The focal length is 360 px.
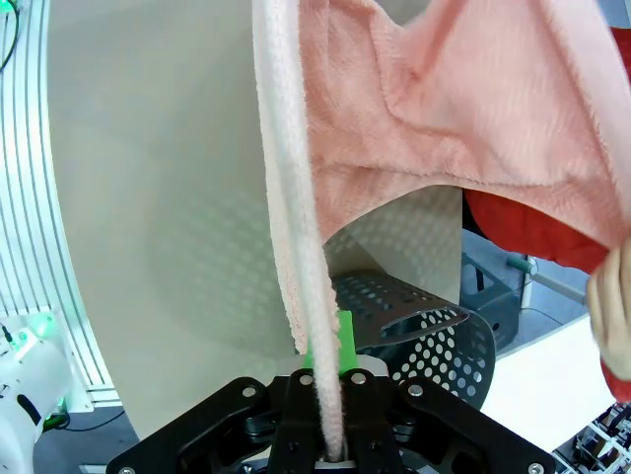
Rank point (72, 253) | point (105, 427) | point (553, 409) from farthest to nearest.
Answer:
1. point (105, 427)
2. point (553, 409)
3. point (72, 253)

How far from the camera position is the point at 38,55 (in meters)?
0.43

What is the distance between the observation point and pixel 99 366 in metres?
0.60

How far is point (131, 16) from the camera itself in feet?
1.17

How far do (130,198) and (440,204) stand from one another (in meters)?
0.45

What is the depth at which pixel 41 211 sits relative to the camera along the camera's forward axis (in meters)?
0.51

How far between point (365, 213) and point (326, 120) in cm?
14.5

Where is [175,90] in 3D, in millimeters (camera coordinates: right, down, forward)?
(-179, -194, 399)

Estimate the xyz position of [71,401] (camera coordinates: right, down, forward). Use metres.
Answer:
(-0.525, 0.338, 0.583)

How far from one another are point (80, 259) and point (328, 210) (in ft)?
1.17

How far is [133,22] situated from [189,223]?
0.942 feet

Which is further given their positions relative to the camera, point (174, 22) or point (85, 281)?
point (85, 281)

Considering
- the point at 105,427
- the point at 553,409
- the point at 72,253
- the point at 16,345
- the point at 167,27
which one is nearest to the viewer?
the point at 167,27

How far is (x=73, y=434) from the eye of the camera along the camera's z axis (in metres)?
1.46

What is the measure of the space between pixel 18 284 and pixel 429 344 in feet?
2.49

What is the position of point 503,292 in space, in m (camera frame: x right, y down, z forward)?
(0.741, 0.195, 1.270)

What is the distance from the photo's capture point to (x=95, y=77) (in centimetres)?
36.6

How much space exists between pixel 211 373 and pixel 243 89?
0.41 metres

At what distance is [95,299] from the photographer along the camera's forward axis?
436 mm

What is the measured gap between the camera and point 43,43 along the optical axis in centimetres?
42.9

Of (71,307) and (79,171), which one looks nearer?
(79,171)

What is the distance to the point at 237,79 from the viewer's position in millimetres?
416

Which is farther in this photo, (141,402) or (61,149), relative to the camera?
(141,402)
